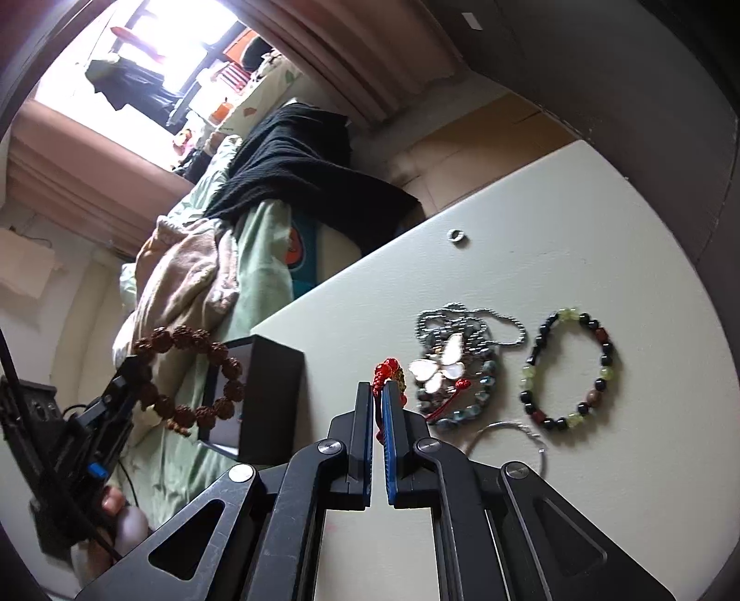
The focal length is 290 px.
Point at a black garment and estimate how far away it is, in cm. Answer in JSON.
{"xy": [294, 159], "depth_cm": 62.5}
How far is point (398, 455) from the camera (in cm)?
7.6
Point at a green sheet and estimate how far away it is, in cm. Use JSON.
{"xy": [170, 468], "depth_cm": 42.3}
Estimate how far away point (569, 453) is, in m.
0.114
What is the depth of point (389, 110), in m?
1.174
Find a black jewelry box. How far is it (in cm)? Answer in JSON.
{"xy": [258, 437], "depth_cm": 21.0}
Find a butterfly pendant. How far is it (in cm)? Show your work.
Location: (430, 372)
Endpoints: (419, 381), (462, 351)
Apparent size = sqrt((462 - 419)^2 + (381 - 351)^2) = 52 px
Real size: about 3.4 cm
Distance = focal length * real size / apparent size = 290 * 3.4 / 52 = 19.0 cm
